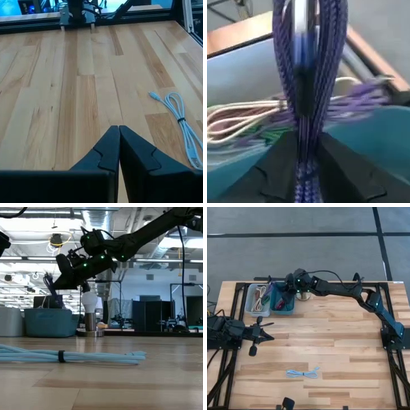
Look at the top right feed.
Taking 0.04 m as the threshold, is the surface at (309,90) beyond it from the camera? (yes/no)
Yes.

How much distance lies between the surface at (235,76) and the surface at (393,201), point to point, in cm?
27.5 cm.

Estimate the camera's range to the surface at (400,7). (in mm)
1948 mm.

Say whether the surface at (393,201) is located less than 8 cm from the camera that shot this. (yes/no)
Yes.

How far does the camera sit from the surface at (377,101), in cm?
20.5 cm.

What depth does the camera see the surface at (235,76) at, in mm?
309 mm.

